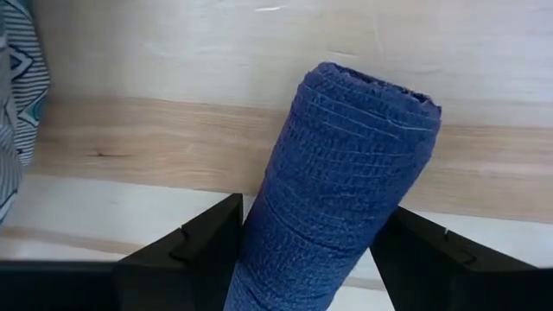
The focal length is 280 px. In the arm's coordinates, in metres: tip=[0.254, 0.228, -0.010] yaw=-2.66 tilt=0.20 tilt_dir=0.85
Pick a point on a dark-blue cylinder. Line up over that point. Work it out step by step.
Dark-blue cylinder: pixel (336, 180)
Going straight down, the gripper lands at: (303, 204)
Offset right in the picture ~ 0.010 m
Offset up in the picture ~ 0.025 m
Picture right, in the arm's axes = (cos(yaw), sin(yaw)) = (cos(-2.66), sin(-2.66)) = (-0.886, -0.463)
Picture up, in the arm's axes = (-sin(yaw), cos(yaw)) = (0.463, -0.886)
Move = offset right * picture right + offset up * picture up = 0.010 * (-0.886, -0.463) + 0.025 * (0.463, -0.886) = (0.003, -0.027) m
New position = tip + move = (0.254, 0.228) + (0.003, -0.027) = (0.257, 0.201) m
Distance to move = sqrt(0.003**2 + (-0.027)**2) = 0.027 m
Already lined up (within 0.02 m)? 0.027 >= 0.02, so no
